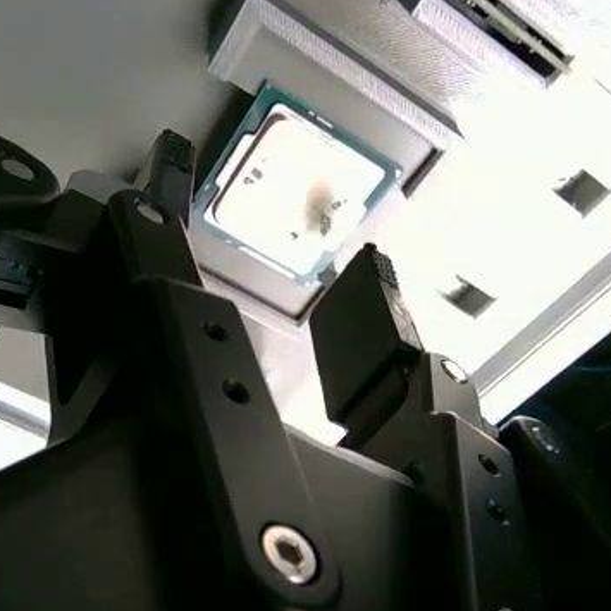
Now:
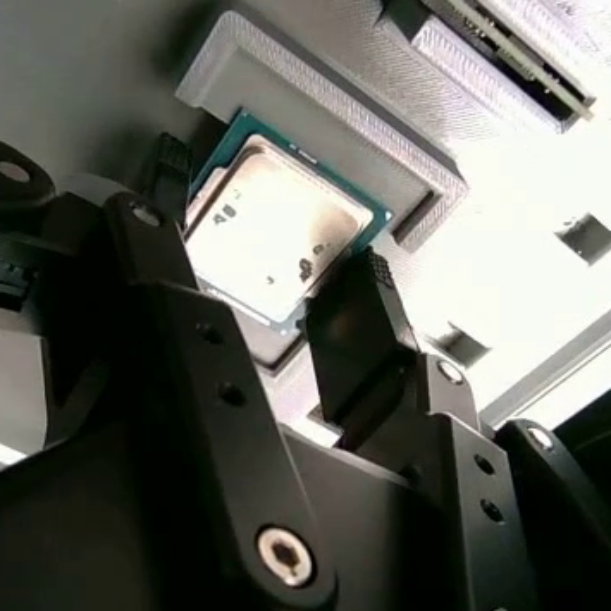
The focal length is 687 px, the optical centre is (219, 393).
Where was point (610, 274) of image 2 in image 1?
[602, 222]
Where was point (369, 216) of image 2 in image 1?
[381, 173]
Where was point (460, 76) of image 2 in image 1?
[455, 41]
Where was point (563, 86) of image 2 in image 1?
[545, 46]
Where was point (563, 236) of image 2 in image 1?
[559, 191]
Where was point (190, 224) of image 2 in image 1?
[222, 189]
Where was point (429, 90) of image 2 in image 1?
[430, 59]
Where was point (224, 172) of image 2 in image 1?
[252, 139]
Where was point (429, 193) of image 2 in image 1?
[433, 150]
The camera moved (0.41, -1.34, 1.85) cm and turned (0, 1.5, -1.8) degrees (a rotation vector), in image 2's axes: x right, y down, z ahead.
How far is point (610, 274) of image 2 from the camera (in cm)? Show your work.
Match in image 1: (602, 222)
Lens distortion: small
With the camera's turn undone = (602, 222) rotated by (0, -1.5, 1.8) degrees = (584, 236)
Disparity in y = 236 - 274 = -38 px
Pixels from centre = 236 - 393 = -157 px
Depth = (focal length * move down - pixels from centre * move ahead) / disparity = (687 * (-1.34) - (-157) * 1.85) / (-38) = (-920.58 - (-290.45)) / (-38) = -630.13 / (-38) = 16.6 cm
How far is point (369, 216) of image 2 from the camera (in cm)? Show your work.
Match in image 1: (381, 173)
Lens distortion: small
With the camera's turn undone = (381, 173) rotated by (0, -1.5, 1.8) degrees = (369, 179)
Disparity in y = 179 - 216 = -37 px
Pixels from centre = 179 - 393 = -214 px
Depth = (focal length * move down - pixels from centre * move ahead) / disparity = (687 * (-1.34) - (-214) * 1.85) / (-37) = (-920.58 - (-395.9)) / (-37) = -524.68 / (-37) = 14.2 cm
